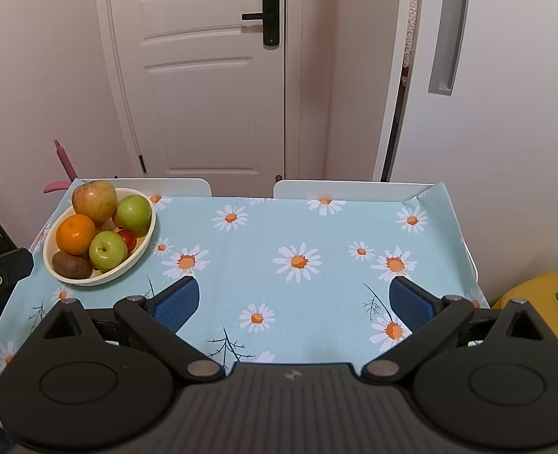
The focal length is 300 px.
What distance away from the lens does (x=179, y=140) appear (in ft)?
4.598

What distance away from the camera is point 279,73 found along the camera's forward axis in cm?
115.0

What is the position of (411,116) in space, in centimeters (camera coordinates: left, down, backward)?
(-22.1, -18.4, -45.5)

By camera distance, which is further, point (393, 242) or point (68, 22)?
point (68, 22)

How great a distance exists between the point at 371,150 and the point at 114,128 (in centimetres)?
126.2

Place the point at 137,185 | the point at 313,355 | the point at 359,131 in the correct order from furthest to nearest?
the point at 359,131, the point at 137,185, the point at 313,355

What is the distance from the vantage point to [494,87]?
1.293 ft

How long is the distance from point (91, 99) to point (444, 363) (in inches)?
56.35

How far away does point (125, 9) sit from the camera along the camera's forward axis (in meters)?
0.930

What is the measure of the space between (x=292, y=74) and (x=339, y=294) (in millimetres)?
1056

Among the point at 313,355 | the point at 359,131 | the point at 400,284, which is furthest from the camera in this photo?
the point at 359,131

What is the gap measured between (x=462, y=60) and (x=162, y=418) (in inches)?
21.48

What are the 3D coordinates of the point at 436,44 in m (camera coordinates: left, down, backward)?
(-0.241, -0.278, -0.364)

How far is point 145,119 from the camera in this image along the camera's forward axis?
1.318 m

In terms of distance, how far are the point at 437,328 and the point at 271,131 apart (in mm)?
1364

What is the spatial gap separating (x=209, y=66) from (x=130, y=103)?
448 mm

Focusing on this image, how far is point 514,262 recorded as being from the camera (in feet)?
2.409

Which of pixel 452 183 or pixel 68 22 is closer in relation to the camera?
pixel 452 183

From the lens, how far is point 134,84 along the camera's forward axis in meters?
1.186

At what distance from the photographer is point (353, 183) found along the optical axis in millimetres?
472

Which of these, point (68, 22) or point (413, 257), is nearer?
point (413, 257)

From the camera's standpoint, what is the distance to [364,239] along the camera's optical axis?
435mm

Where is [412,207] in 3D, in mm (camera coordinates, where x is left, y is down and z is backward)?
(-222, -31, -474)
